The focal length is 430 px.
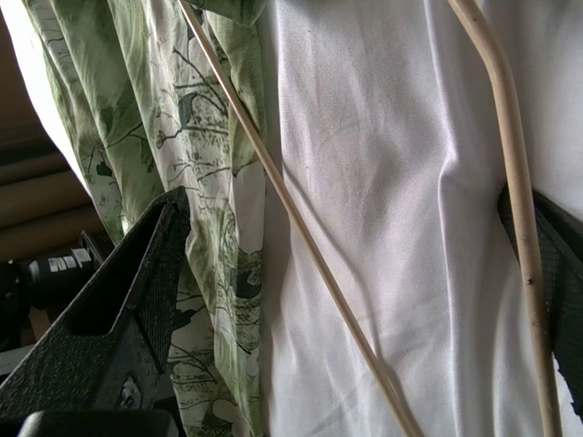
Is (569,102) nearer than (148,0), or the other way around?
(569,102)

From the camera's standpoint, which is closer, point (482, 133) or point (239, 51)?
point (482, 133)

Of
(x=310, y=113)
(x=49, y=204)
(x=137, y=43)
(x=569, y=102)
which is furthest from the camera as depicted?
(x=49, y=204)

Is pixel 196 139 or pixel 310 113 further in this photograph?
pixel 196 139

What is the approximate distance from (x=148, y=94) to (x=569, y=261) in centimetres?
24.2

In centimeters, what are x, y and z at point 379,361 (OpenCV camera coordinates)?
(3.2, 5.3, 15.8)

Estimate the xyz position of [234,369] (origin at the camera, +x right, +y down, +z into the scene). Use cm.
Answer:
(-3.6, 9.6, 27.7)

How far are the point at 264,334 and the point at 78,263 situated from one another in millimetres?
613

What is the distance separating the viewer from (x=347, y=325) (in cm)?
17.0

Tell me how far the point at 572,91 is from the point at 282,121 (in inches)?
3.95

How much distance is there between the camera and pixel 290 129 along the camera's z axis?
0.158 meters

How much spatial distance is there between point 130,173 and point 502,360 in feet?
0.843

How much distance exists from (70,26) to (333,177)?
0.240m

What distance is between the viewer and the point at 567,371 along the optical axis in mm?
82

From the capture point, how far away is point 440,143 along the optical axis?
10.5 centimetres

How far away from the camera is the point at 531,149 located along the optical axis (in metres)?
0.088

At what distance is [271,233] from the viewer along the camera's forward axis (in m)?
0.197

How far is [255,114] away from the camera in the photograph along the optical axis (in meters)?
0.171

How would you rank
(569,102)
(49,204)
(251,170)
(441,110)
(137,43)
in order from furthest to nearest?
(49,204)
(137,43)
(251,170)
(441,110)
(569,102)

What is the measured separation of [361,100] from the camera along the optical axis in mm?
123

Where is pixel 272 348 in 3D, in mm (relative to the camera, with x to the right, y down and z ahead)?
(-10, 71, 239)

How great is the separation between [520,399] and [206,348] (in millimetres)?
253

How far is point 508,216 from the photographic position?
9.7 cm
